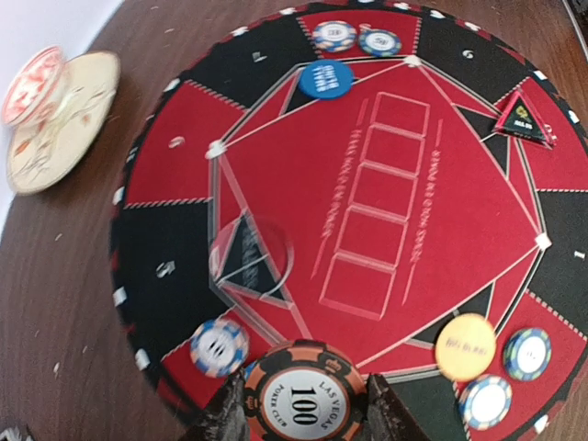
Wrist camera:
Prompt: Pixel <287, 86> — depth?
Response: around 0.262 meters

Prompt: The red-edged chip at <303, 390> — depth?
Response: around 0.085 meters

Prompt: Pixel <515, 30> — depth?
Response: around 0.259 meters

